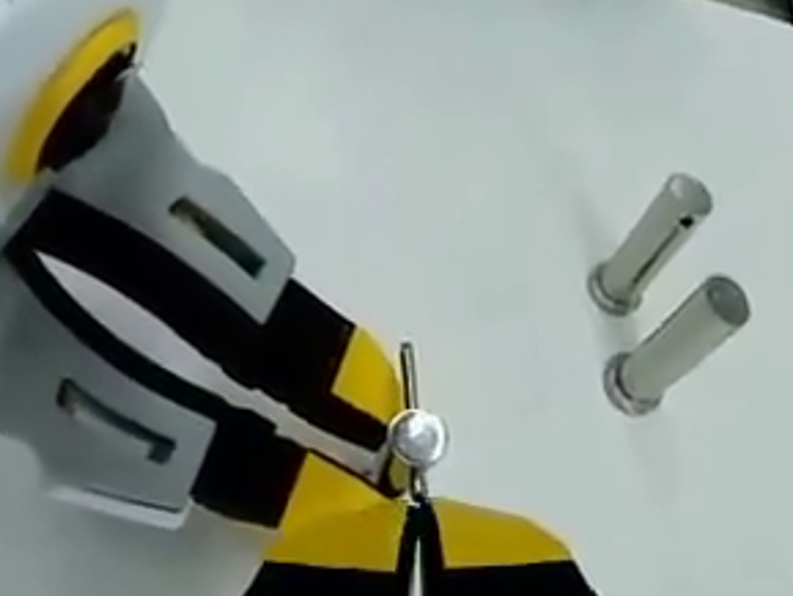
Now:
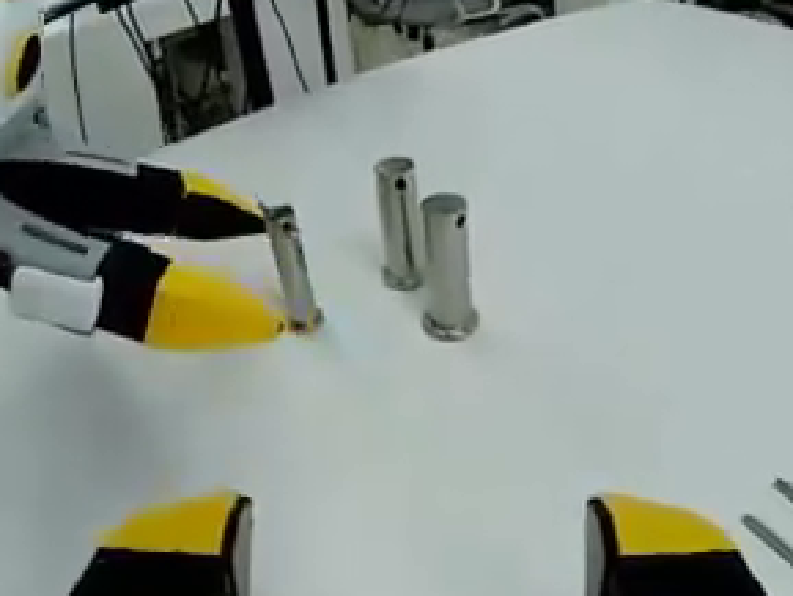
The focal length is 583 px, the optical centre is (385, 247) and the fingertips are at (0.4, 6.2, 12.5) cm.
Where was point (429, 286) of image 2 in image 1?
[642, 338]
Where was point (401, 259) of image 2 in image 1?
[627, 276]
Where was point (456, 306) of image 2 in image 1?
[652, 384]
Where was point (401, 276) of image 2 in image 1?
[612, 291]
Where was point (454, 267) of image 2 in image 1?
[685, 357]
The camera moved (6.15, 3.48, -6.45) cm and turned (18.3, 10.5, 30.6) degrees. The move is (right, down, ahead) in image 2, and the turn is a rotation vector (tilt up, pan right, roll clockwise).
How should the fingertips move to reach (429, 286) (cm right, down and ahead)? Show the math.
Same point in image 1: (642, 338)
Lens distortion: too large to triangulate
Estimated depth ≈ 25.4 cm
Right of the camera = (x − centre x) × depth ÷ focal length = (429 − 385) × 25.4 ÷ 583 = 1.9 cm
Down from the camera = (y − centre y) × depth ÷ focal length = (286 − 247) × 25.4 ÷ 583 = 1.7 cm
From the fingertips = (right, down, depth) − fingertips = (1.9, 1.7, 25.4) − (0.4, 6.2, 12.5) = (1.5, -4.5, 12.9) cm
Between the fingers? no
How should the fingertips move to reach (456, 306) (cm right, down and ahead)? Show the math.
Same point in image 1: (652, 384)
Lens distortion: too large to triangulate
Estimated depth ≈ 25.5 cm
Right of the camera = (x − centre x) × depth ÷ focal length = (456 − 385) × 25.5 ÷ 583 = 3.1 cm
Down from the camera = (y − centre y) × depth ÷ focal length = (306 − 247) × 25.5 ÷ 583 = 2.6 cm
From the fingertips = (right, down, depth) − fingertips = (3.1, 2.6, 25.5) − (0.4, 6.2, 12.5) = (2.7, -3.6, 13.0) cm
Between the fingers? no
